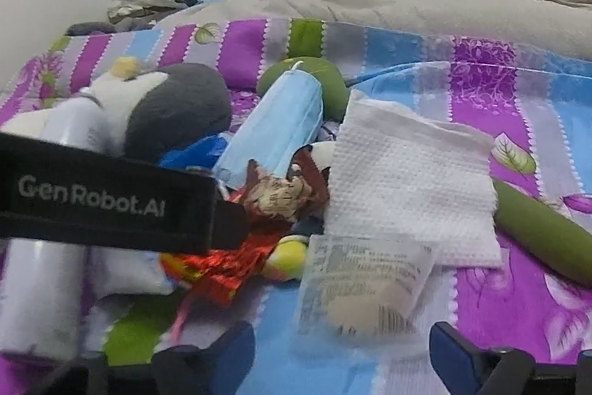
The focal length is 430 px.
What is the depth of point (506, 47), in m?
0.457
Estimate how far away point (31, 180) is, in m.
0.073
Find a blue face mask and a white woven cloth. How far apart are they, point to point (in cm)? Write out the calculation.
Blue face mask: at (284, 121), depth ≈ 34.0 cm
White woven cloth: at (408, 175), depth ≈ 27.8 cm
Gap across the image ≈ 10.5 cm
Depth gap = 34.0 − 27.8 = 6.2 cm
Straight-line distance = √(gap across the image² + depth gap²) = √(10.5² + 6.2²) = 12.2 cm
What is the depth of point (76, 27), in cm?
64.2
